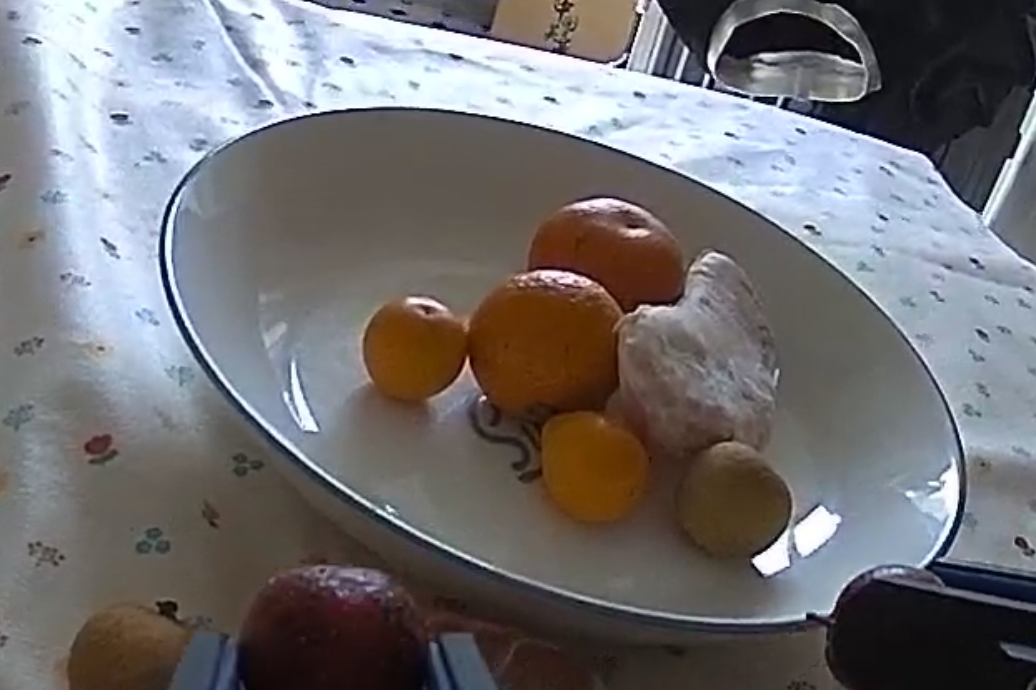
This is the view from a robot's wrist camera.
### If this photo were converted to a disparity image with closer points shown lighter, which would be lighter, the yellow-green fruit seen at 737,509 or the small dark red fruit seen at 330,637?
The small dark red fruit.

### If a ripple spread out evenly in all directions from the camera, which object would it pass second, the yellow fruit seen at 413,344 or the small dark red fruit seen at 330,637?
The yellow fruit.

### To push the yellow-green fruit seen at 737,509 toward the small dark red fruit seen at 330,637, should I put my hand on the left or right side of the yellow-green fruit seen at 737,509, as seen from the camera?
Right.

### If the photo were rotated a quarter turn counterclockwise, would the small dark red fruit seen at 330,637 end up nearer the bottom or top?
Bottom.

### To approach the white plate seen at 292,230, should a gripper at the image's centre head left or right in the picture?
Left.

